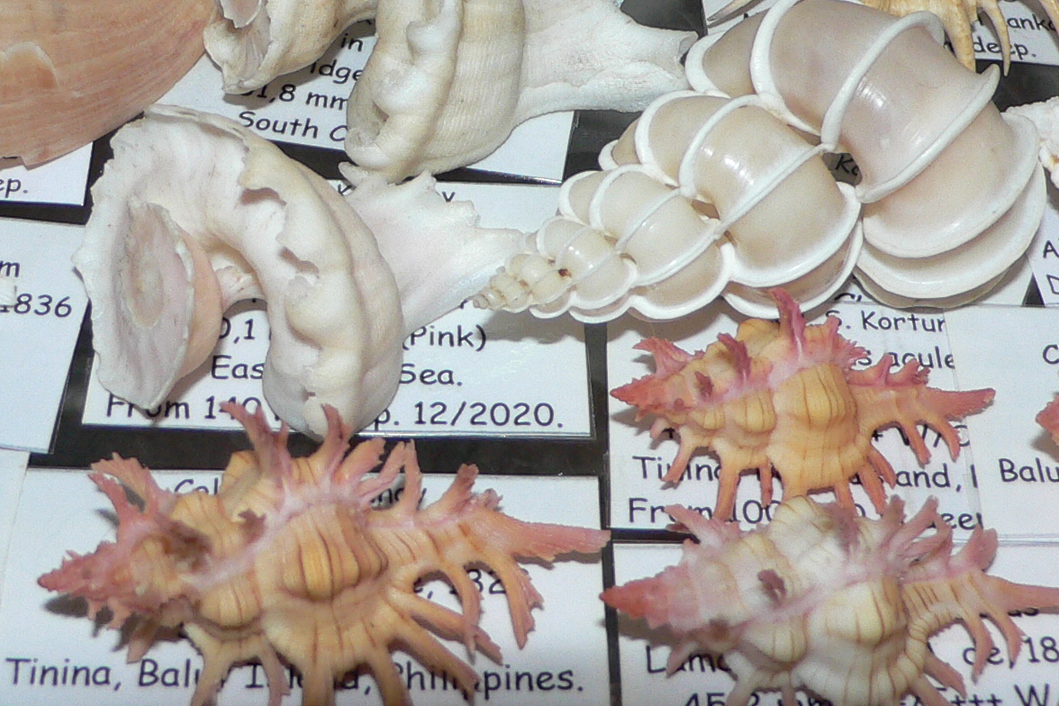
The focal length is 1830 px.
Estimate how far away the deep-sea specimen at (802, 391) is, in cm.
19.3
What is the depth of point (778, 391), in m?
0.184
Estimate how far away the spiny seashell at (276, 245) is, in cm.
20.1
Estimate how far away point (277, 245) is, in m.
0.188
